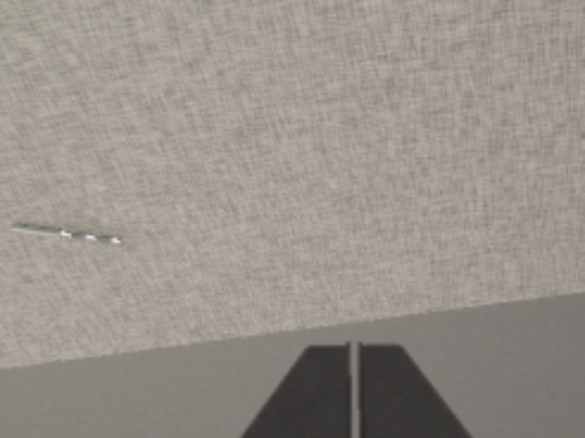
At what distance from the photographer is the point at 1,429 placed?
185.4cm

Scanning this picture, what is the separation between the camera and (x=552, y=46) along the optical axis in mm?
351

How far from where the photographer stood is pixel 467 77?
1.197 feet

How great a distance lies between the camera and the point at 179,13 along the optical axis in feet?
1.172

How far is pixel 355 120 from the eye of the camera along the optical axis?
38.5cm

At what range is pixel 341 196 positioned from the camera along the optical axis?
16.37 inches

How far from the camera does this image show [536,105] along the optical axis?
37.1cm

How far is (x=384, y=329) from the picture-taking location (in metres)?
1.566
